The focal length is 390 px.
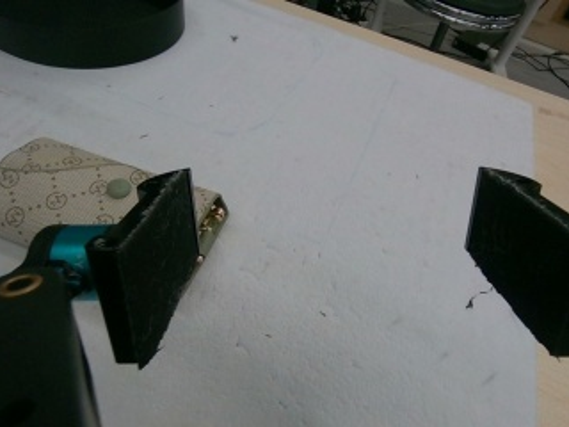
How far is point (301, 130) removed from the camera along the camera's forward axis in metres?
0.274

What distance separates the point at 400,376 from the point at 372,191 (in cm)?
11.5

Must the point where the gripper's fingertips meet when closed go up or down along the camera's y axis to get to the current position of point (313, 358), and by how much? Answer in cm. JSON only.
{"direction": "down", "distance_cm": 5.8}

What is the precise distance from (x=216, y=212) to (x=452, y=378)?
137 mm

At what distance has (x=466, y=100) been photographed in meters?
0.332

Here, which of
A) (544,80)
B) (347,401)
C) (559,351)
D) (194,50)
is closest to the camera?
(559,351)

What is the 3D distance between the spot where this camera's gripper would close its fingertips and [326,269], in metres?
0.094

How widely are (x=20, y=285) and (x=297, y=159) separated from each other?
7.82 inches

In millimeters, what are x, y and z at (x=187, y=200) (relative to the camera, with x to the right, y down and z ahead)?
(-26, -4, 104)

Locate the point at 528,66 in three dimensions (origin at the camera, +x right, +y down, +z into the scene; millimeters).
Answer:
(1238, -743, 1887)

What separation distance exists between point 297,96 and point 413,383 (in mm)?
217

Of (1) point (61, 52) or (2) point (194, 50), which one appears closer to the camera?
(1) point (61, 52)

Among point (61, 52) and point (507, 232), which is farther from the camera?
point (61, 52)

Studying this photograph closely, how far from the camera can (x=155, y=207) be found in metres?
0.086

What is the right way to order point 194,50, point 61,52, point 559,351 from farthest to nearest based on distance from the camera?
point 194,50 > point 61,52 > point 559,351

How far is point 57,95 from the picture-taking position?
0.265 metres

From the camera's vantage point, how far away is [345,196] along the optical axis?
0.239 m

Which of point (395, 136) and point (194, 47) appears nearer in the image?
point (395, 136)

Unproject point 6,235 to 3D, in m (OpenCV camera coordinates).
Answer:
(-0.123, 0.010, 0.175)

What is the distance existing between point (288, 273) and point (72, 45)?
0.224 metres

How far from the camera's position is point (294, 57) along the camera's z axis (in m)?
0.338

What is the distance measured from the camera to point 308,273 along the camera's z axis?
0.656 feet

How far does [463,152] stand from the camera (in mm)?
284

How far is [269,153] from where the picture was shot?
0.835 feet

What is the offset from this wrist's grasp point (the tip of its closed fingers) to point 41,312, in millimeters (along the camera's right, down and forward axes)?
(-52, 9, -50)

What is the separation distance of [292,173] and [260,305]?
0.307ft

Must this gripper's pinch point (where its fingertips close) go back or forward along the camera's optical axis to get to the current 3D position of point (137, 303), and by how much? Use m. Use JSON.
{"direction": "back", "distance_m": 0.036}
